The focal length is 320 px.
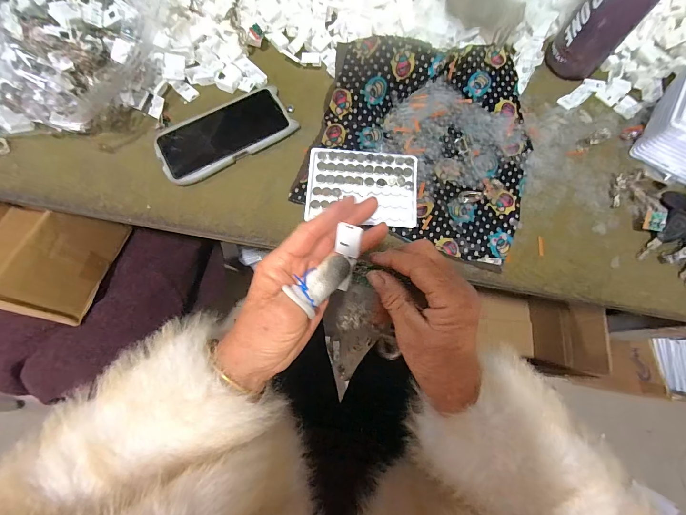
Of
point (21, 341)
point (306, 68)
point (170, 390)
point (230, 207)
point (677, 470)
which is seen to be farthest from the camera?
point (677, 470)

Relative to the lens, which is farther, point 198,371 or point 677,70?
point 677,70

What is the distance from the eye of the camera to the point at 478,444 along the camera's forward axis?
225mm

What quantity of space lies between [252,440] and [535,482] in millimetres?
208

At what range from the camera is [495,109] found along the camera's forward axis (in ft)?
1.376

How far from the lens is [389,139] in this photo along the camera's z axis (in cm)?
41.4

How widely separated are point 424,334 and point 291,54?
430 millimetres

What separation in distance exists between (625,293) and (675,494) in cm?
102.6

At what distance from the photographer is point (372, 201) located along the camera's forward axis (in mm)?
263

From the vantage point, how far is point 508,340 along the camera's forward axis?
1.132m

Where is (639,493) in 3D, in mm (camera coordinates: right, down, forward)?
(828, 659, 891)

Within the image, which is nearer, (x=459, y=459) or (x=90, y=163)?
(x=459, y=459)

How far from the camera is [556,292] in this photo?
35.7 cm

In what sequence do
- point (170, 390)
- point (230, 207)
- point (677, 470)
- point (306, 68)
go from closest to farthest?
point (170, 390), point (230, 207), point (306, 68), point (677, 470)

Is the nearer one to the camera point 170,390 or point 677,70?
point 170,390

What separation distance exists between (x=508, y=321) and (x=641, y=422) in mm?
453

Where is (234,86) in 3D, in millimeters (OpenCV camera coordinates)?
(-149, -235, 437)

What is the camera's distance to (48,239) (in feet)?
1.484

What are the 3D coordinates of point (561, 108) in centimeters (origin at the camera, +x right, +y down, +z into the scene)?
(29.5, -20.2, 43.1)

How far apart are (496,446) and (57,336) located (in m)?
0.681

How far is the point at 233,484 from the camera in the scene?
20.9cm

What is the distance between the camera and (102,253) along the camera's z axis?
53.8cm

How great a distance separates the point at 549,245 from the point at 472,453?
266 mm
